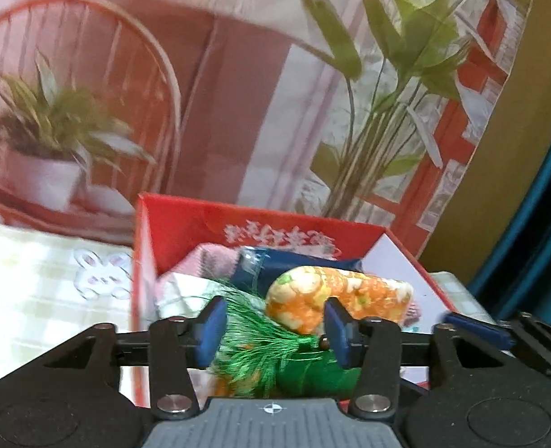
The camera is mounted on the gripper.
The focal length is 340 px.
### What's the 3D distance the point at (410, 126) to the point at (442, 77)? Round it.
Estimated: 0.10 m.

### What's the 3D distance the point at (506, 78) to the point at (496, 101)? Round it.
Estimated: 0.05 m.

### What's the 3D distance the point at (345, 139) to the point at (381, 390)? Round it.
Estimated: 0.47 m.

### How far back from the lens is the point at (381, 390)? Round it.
The point at (381, 390) sits about 0.06 m away.

